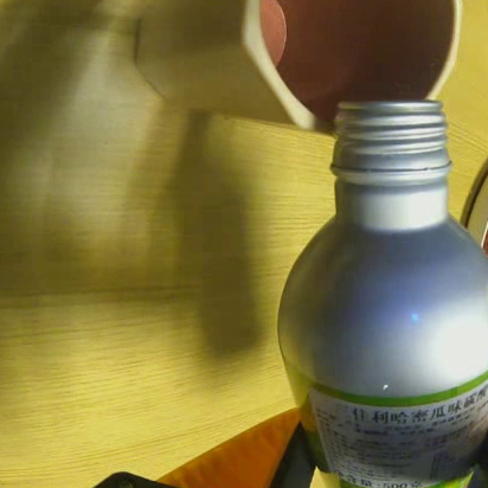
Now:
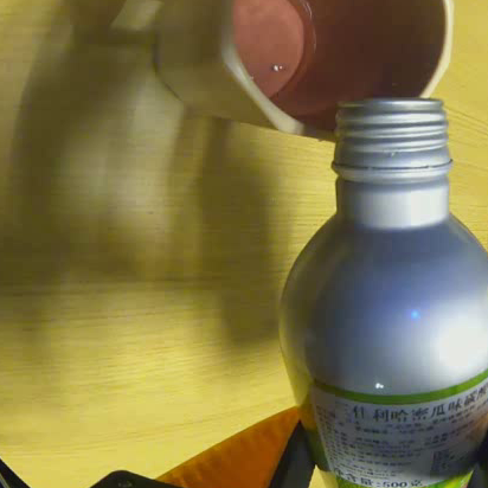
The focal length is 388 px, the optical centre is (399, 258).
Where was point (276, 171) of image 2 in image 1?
[256, 172]
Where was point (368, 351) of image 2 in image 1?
moved
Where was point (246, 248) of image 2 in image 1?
[223, 253]
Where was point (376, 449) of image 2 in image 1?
moved
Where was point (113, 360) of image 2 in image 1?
[87, 376]
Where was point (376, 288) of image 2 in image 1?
moved
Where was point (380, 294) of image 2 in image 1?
moved
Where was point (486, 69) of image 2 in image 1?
[458, 72]
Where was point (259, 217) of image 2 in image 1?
[237, 220]
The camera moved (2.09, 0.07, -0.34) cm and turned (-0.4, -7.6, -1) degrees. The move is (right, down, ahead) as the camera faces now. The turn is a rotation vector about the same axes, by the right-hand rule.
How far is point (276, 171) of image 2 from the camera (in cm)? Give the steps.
Match in image 1: (256, 172)
Lens distortion: too large to triangulate
Depth ≈ 22.6 cm
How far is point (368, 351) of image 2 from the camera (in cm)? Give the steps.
Match in image 1: it moved, so can't triangulate
Depth ≈ 8.1 cm
